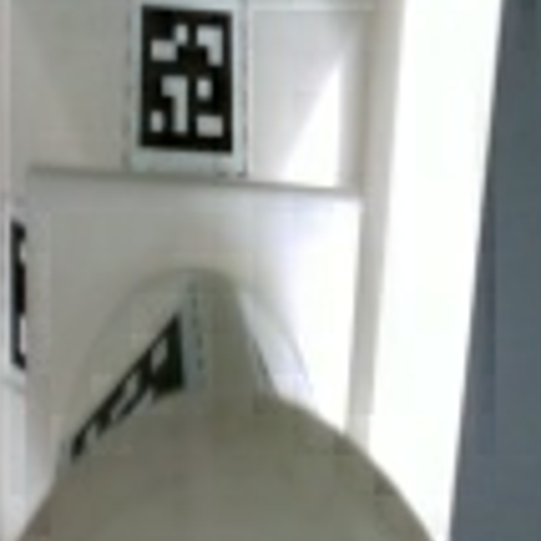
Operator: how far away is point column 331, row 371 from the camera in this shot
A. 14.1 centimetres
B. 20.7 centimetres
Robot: A. 14.1 centimetres
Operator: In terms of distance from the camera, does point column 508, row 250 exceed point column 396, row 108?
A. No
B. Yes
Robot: B. Yes
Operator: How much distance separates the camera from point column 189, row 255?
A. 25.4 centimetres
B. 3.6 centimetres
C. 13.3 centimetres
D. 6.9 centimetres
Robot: C. 13.3 centimetres
